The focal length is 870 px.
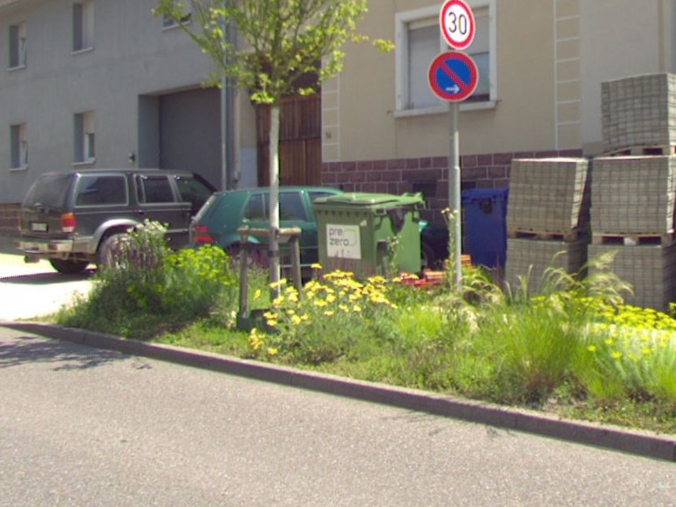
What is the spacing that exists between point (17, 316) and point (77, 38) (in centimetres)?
1397

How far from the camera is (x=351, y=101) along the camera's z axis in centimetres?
1588

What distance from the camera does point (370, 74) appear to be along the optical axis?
15.4m

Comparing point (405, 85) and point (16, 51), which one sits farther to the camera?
point (16, 51)

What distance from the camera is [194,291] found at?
29.5 ft

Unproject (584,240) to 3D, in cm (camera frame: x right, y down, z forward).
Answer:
(278, -14, 960)

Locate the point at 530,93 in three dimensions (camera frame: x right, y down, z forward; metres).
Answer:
(2.99, -2.38, 13.07)

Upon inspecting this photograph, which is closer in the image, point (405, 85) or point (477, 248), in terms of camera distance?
point (477, 248)

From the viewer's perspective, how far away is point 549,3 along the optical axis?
501 inches

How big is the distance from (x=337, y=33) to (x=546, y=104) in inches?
227

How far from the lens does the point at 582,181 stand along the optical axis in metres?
9.36

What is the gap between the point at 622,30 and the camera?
11908 mm

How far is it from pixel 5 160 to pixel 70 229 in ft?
43.5

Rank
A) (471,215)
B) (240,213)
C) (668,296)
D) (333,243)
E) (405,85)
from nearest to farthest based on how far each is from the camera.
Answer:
(668,296) < (333,243) < (240,213) < (471,215) < (405,85)

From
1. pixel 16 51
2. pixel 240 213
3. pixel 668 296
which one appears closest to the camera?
pixel 668 296

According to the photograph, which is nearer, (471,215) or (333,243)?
(333,243)

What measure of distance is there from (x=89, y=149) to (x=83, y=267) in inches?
326

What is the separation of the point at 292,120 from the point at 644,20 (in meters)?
8.07

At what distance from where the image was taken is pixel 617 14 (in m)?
11.9

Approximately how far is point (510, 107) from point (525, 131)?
0.46 meters

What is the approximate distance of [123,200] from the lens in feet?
48.7

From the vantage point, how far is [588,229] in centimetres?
944

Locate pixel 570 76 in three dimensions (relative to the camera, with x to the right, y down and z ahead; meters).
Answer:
(3.47, -2.56, 12.55)
